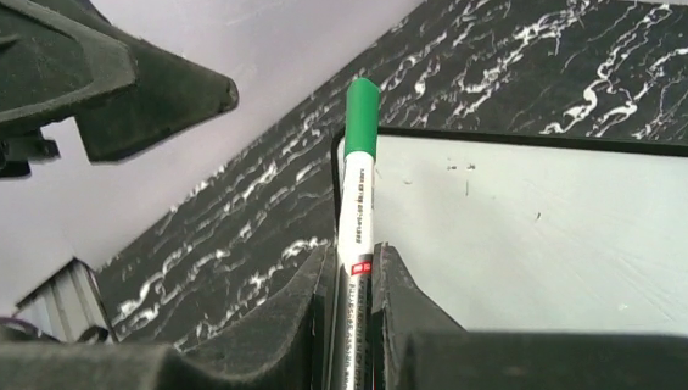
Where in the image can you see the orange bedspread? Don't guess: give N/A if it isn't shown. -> N/A
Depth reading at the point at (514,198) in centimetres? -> 25.8
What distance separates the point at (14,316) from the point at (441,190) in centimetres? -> 68.7
